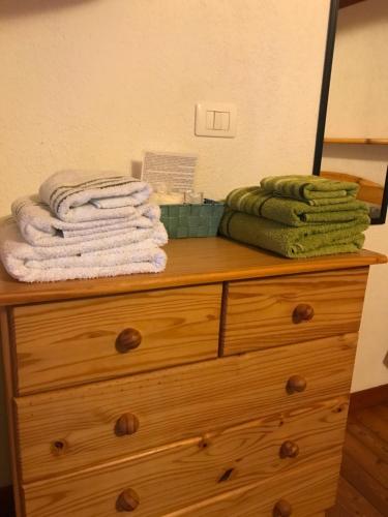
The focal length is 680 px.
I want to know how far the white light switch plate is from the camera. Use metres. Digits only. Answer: 1.90
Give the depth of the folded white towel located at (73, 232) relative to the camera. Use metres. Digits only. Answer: 1.41
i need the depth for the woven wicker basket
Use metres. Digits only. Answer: 1.78
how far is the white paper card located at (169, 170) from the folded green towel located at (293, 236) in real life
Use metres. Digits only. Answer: 0.41
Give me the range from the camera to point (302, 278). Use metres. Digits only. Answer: 1.62
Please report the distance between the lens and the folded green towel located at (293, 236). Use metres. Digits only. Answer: 1.61
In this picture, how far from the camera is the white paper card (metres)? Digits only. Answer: 1.82
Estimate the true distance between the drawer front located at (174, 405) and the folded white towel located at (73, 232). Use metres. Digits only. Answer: 0.46
